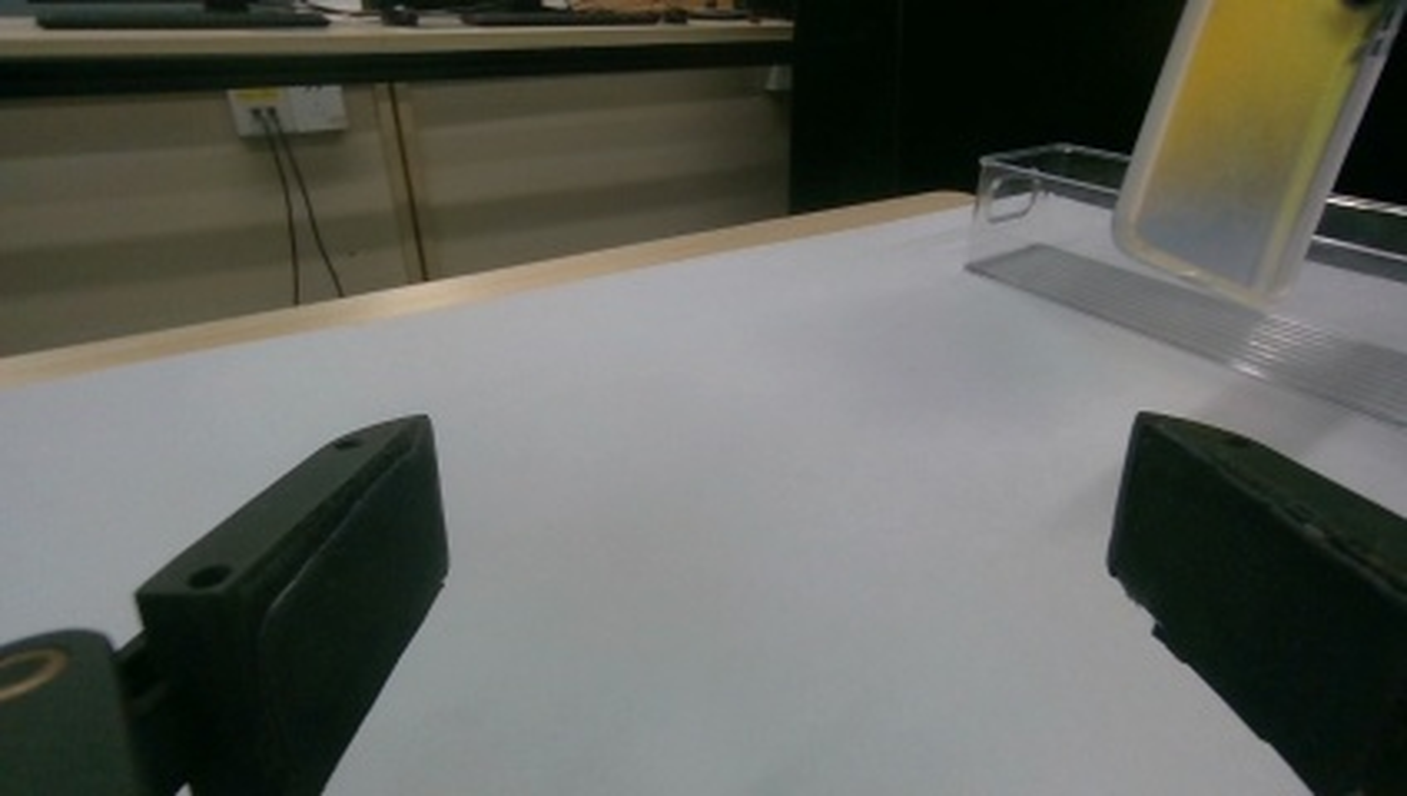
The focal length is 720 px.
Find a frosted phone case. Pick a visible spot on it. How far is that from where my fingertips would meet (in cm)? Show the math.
Where the fingertips would meet: at (766, 446), depth ~ 11.4 cm
Frosted phone case: at (1272, 67), depth ~ 25.2 cm
Forward = object depth - fingertip depth = 25.2 - 11.4 = 13.8 cm
Right of the fingertips ~ 19.0 cm
Down from the fingertips ~ -12.4 cm
Distance = sqrt(forward**2 + right**2 + down**2) = sqrt(13.8**2 + 19.0**2 + (-12.4)**2) = 26.6 cm
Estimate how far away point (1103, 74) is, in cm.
107.5
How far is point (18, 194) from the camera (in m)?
1.073
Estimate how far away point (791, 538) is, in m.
0.253
